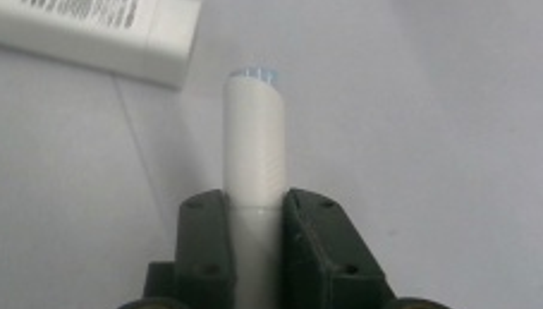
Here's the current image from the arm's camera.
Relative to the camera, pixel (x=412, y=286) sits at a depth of 15 centimeters.
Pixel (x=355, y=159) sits 16 centimeters from the camera.
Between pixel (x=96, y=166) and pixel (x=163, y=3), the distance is 5 centimeters.
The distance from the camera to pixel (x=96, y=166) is 14 centimeters.
